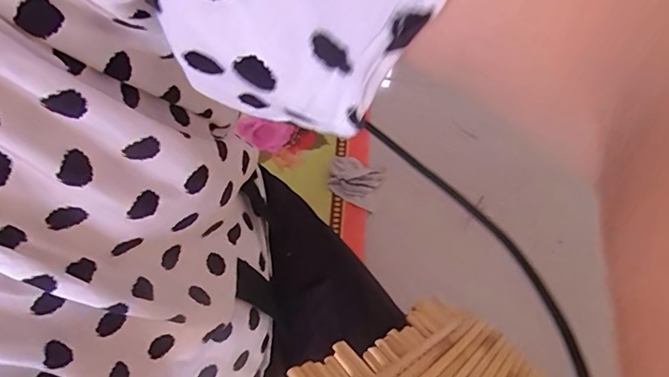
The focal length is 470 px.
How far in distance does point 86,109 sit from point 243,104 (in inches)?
2.36

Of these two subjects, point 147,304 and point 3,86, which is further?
point 147,304

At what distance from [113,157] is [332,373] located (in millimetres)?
239

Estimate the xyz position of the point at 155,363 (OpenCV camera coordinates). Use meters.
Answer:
(-0.107, 0.105, 0.282)

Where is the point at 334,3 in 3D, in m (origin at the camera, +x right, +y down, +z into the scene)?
(0.000, -0.043, 0.111)

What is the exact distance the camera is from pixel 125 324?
0.260m

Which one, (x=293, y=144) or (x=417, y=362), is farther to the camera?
(x=293, y=144)

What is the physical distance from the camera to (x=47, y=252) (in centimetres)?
19.9

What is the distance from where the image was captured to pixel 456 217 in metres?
0.892

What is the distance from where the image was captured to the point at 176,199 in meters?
0.240

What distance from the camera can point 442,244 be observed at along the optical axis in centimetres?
95.1

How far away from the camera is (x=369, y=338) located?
44.5cm

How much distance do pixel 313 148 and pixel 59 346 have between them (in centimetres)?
68.2

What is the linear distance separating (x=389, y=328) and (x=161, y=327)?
256mm

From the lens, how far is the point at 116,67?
0.199 metres

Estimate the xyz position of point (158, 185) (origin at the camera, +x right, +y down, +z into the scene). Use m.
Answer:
(-0.085, -0.002, 0.227)

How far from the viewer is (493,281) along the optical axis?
2.971 feet

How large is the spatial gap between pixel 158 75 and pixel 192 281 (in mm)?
131

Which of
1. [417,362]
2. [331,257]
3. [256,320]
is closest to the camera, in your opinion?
[256,320]

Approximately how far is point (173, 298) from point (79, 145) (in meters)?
0.115

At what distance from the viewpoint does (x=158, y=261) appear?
0.272 m

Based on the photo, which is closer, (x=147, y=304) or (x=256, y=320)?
(x=147, y=304)

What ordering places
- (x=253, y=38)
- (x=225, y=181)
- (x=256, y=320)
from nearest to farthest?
(x=253, y=38)
(x=225, y=181)
(x=256, y=320)
